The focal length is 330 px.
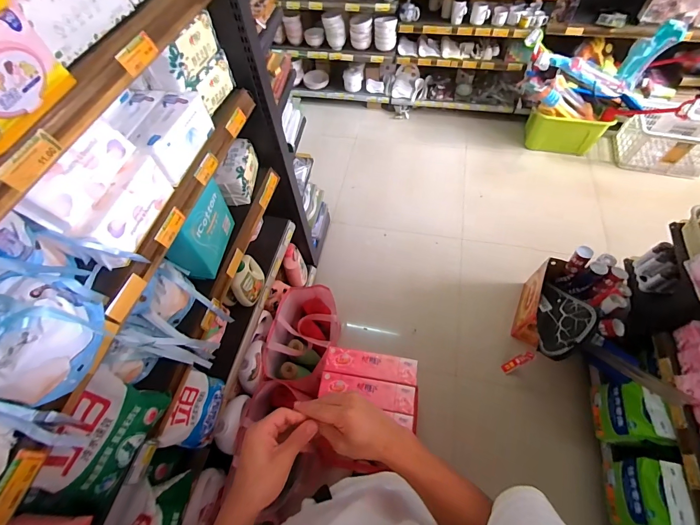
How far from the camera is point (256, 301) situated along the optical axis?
3.898ft

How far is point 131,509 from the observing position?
0.717 meters

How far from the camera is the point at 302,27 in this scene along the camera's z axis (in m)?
2.158

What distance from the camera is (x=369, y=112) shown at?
2.436 m

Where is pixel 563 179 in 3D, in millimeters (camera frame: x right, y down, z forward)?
(1297, -504, 2008)

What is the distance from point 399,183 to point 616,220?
1214 millimetres

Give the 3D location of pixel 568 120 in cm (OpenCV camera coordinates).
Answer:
(127.8, -82.9, 192.7)

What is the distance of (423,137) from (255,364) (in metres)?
1.958

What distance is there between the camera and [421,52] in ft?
7.196

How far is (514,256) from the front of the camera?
171.9cm

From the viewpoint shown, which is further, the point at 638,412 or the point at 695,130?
the point at 695,130

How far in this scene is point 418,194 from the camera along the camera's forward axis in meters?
2.111

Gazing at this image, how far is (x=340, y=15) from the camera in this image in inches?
80.63

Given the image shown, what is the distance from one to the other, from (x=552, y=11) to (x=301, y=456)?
2.540 m

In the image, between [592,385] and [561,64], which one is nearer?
[592,385]

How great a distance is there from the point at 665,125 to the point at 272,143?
2427 mm

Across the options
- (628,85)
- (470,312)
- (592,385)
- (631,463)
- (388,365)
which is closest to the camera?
(388,365)

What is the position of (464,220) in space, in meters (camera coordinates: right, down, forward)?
(0.672, -0.244, 1.933)

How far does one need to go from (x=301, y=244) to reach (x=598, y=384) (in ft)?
4.512

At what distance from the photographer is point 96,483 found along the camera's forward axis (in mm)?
631

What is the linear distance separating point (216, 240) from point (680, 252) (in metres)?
1.492

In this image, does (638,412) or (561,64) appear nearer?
(638,412)

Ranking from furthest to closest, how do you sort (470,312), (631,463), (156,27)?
1. (470,312)
2. (631,463)
3. (156,27)
